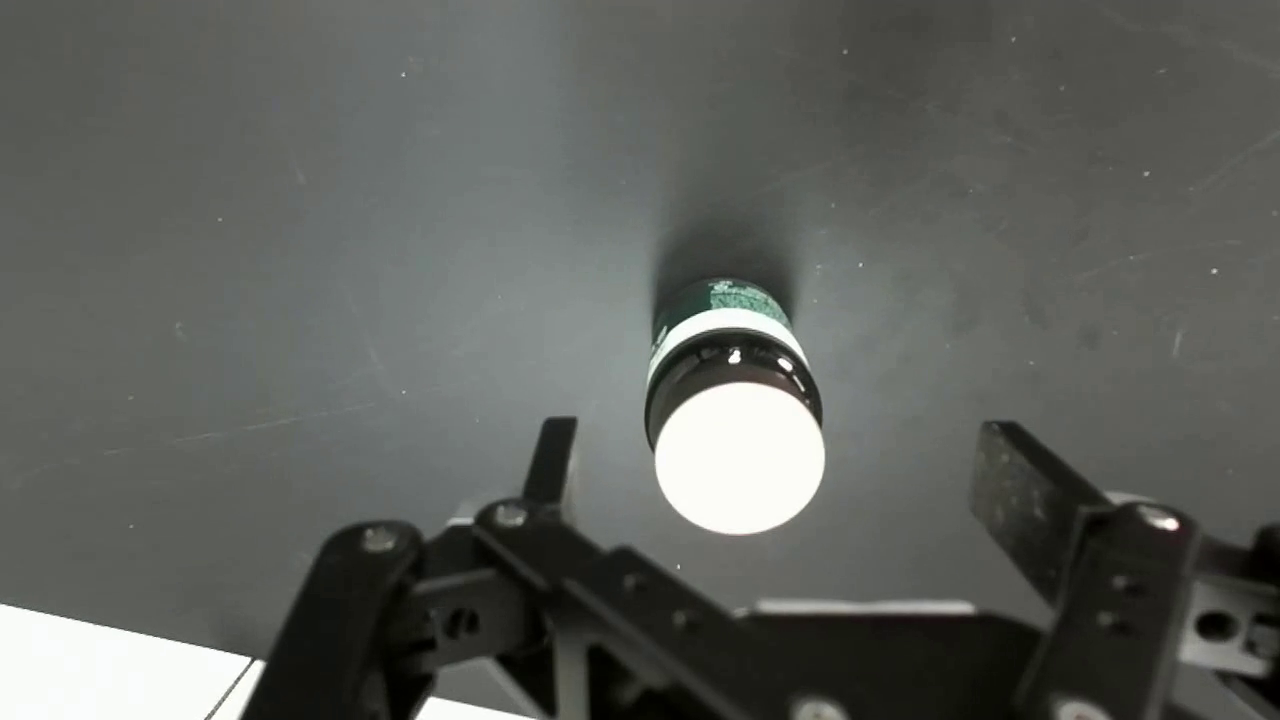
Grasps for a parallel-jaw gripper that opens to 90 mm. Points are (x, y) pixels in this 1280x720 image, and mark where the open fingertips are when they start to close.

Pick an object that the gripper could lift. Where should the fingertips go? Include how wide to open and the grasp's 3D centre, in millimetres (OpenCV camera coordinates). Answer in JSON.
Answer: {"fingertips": [[620, 431], [849, 398]], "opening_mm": 78, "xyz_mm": [30, 18, 251]}

